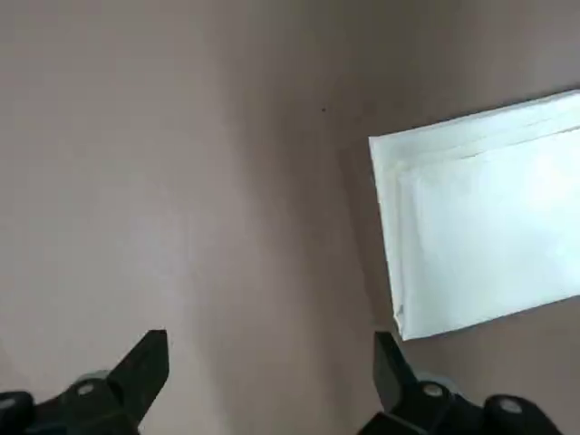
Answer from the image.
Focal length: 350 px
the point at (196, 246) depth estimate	39.7cm.
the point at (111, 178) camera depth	37.0cm.
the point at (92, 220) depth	37.9cm.
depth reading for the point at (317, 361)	44.8cm.
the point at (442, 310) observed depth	43.8cm.
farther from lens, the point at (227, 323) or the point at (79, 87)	The point at (227, 323).
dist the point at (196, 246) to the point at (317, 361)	21.2cm.
